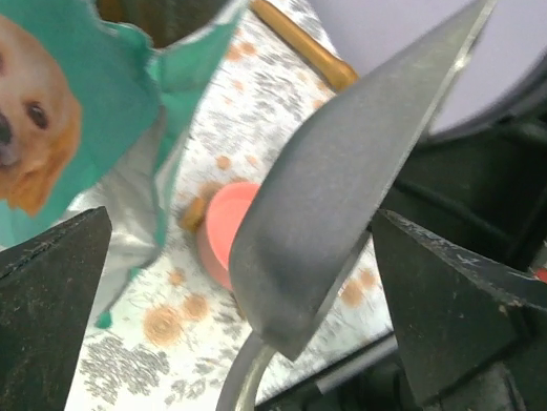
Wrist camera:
Q: How far do the arm's fingertips sit from the bag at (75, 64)? Tell me briefly.
A: The bag is 9.7 centimeters away.
Q: distance camera the grey metal scoop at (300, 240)
Tell me briefly.
A: That's 13.5 centimeters.
Q: Compute the lateral displacement of the grey metal scoop from the center of the fingertips. Tell me briefly.
A: That's 1.9 centimeters to the right.
